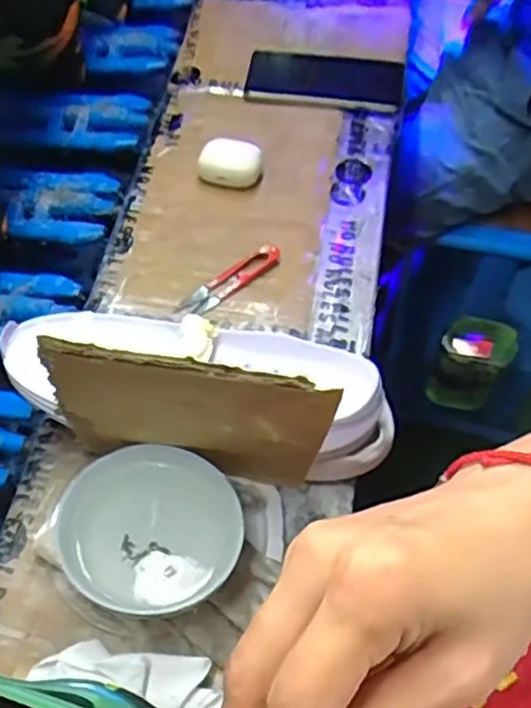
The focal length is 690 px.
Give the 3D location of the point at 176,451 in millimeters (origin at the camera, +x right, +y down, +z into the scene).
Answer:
(-57, 62, 429)

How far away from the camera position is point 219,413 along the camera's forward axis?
1.225ft

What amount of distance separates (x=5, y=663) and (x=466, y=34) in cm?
95.0

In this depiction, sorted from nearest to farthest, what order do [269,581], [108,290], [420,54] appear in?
[269,581], [108,290], [420,54]

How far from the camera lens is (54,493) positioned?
0.470 m

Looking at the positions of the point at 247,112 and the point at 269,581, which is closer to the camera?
the point at 269,581

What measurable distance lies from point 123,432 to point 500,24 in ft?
2.591

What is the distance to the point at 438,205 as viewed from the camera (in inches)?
36.31

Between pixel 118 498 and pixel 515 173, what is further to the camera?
pixel 515 173

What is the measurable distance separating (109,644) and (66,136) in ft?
1.929

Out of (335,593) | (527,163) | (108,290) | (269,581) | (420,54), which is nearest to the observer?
(335,593)

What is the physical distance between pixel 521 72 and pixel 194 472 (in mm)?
674

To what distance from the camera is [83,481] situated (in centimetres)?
42.1

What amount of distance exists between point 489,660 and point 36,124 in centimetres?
78.0

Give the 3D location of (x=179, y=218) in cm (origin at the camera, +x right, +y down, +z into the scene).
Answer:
(-8.2, -12.2, 65.3)

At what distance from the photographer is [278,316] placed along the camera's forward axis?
580 millimetres

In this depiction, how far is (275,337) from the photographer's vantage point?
492 mm

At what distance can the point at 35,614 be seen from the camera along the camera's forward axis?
0.416 m

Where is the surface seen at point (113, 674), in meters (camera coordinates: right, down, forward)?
(-0.089, 0.189, 0.377)

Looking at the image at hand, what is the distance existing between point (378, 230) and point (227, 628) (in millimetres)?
384

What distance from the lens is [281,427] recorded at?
37.9cm

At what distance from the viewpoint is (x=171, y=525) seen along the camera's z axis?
0.424m

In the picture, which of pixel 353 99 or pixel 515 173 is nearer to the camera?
pixel 353 99
